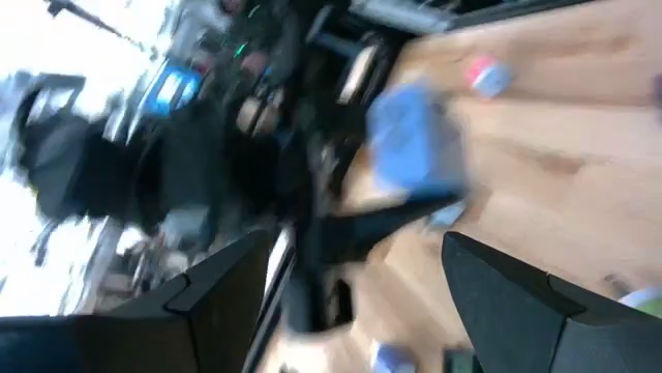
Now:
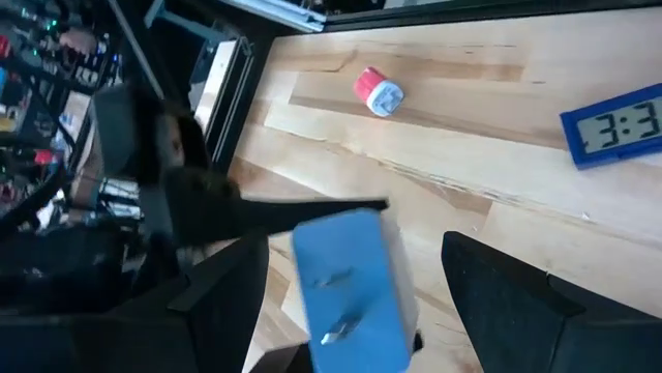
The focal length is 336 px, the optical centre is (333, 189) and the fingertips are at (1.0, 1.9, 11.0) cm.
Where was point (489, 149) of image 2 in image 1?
[586, 118]
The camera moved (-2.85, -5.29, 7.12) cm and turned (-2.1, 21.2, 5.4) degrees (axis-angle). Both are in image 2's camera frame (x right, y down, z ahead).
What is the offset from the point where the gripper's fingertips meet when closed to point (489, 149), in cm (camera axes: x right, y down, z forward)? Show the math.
Same point in image 1: (586, 118)
Lens distortion: small
Corrected for the turn = (586, 118) rotated by (2.1, -21.2, -5.4) degrees = (423, 104)
Parallax in x = 423 - 489 = -66 px
Pixels from centre = 423 - 333 = 90 px
Depth = (focal length * move right - pixels from centre * move ahead) / parallax = (336 * (-2.85) - 90 * 7.12) / (-66) = (-957.6 - 640.8) / (-66) = -1598.4 / (-66) = 24.2 cm
Right of the camera: about 11.4 cm
Down from the camera: about -2.9 cm
From the fingertips = (right, down, depth) - fingertips = (11.4, -2.9, 24.2) - (1.0, 1.9, 11.0) = (10.4, -4.8, 13.2) cm
Between the fingers? no
